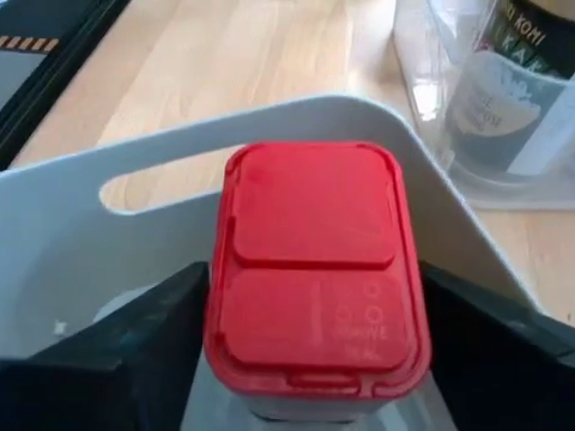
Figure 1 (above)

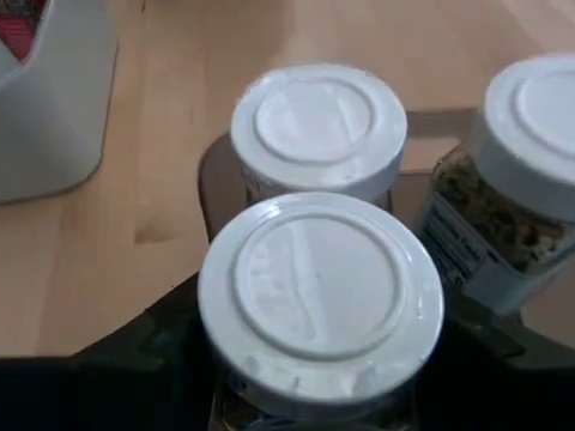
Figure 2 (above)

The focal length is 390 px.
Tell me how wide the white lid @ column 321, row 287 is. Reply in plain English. Maybe 4.2 cm.
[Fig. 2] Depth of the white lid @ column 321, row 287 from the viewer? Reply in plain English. I'd estimate 7.0 cm.
